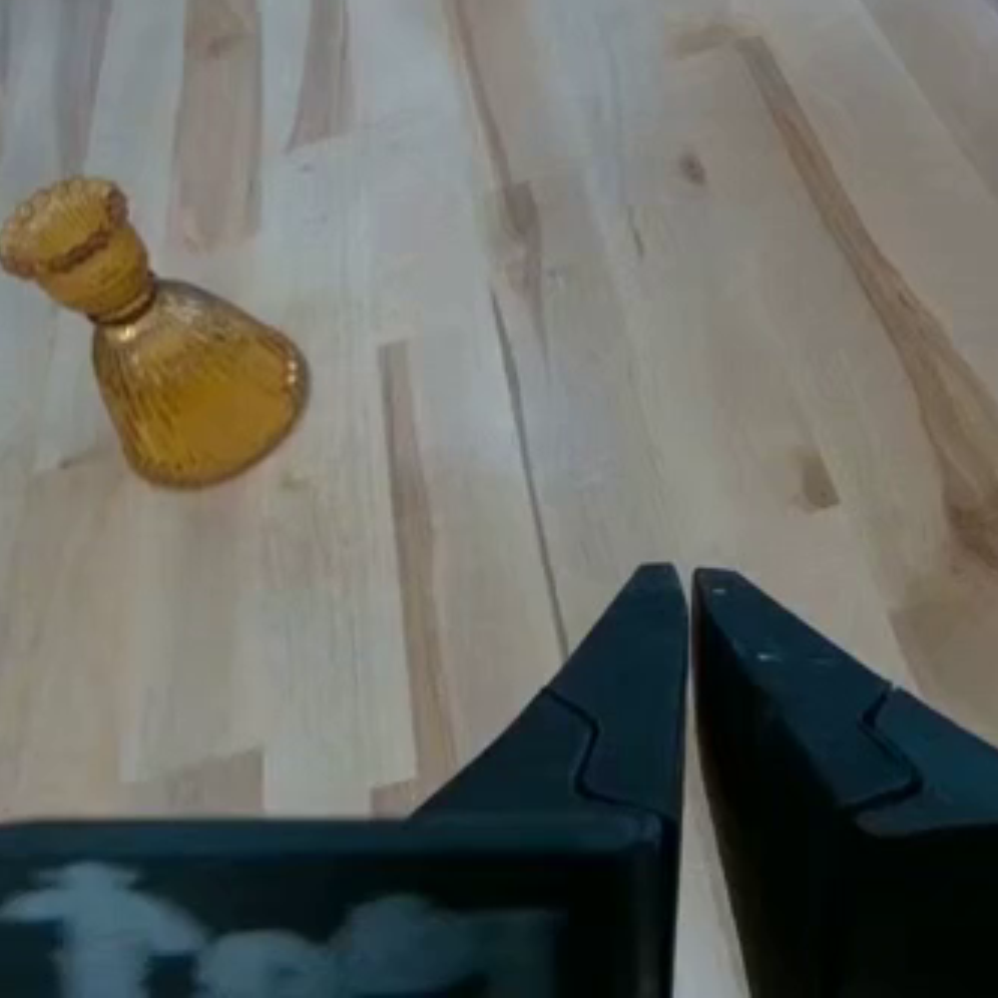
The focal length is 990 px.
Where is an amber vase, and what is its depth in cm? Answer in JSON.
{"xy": [199, 371], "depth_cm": 31.3}
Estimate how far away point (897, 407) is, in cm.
29.4
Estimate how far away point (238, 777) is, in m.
0.27
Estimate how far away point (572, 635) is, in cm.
27.3
